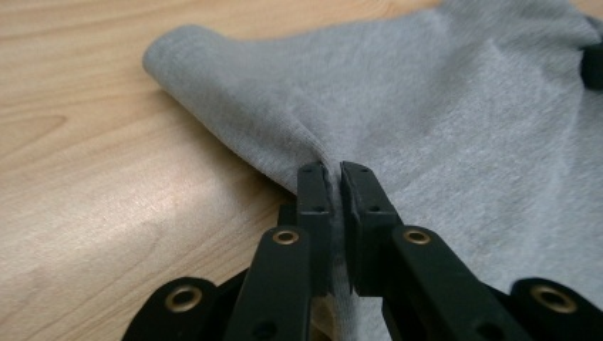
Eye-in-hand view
Q1. Which one's nearer, the spot at pixel x=93, y=66 or the spot at pixel x=270, y=154?
A1. The spot at pixel x=270, y=154

Q2. hey which is further back, the spot at pixel x=346, y=26 or the spot at pixel x=223, y=219
A2. The spot at pixel x=346, y=26

Q3. the spot at pixel x=423, y=215 or the spot at pixel x=323, y=270 nearer to camera
A3. The spot at pixel x=323, y=270

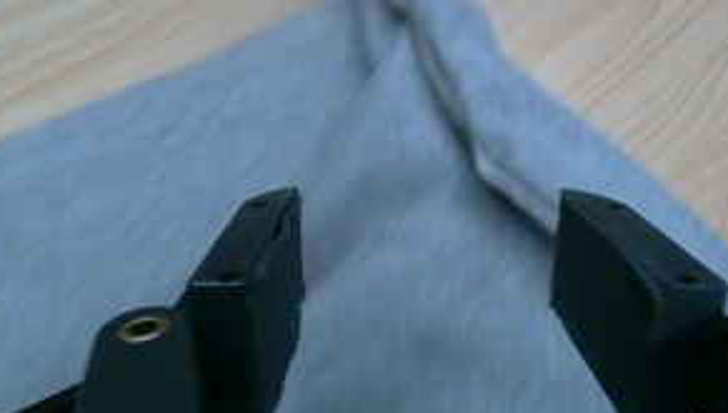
Q4. Which one's nearer, the spot at pixel x=358, y=326 or the spot at pixel x=456, y=146?
A4. The spot at pixel x=358, y=326

Q5. hey which is further back, the spot at pixel x=221, y=326 or the spot at pixel x=481, y=404
A5. The spot at pixel x=481, y=404

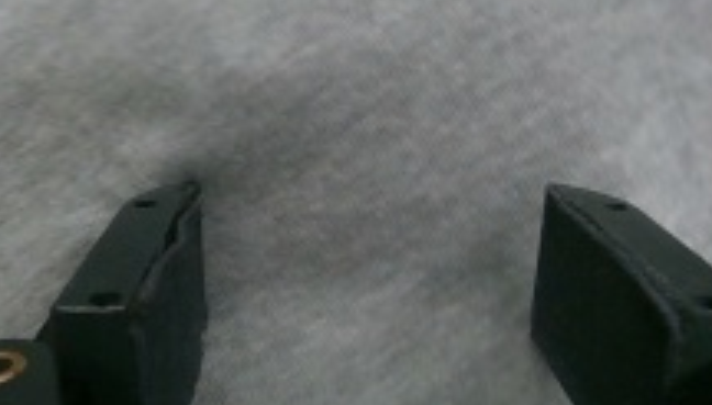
Q6. Which one's nearer, the spot at pixel x=430, y=47 or the spot at pixel x=107, y=222?
A6. The spot at pixel x=107, y=222

Q7. hey which is further back, the spot at pixel x=149, y=149 or the spot at pixel x=697, y=291
A7. The spot at pixel x=149, y=149

